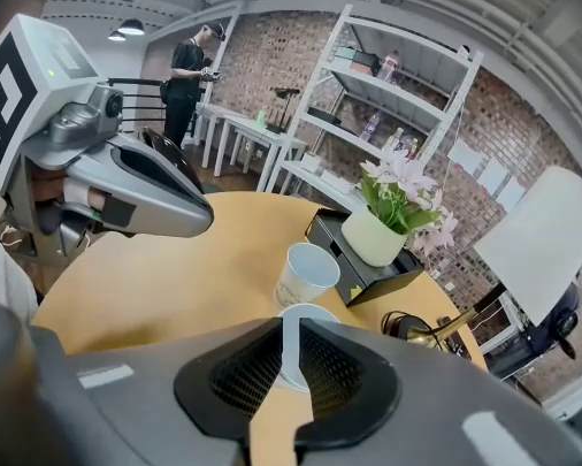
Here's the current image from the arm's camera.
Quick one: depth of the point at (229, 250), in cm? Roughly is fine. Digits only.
29
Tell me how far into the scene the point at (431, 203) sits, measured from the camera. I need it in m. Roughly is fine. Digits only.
0.26
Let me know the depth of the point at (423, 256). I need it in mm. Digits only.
1544
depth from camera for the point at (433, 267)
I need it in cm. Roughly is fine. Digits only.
152
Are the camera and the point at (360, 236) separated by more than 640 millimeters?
Nope.
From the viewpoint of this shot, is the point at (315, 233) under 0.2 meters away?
Nope.
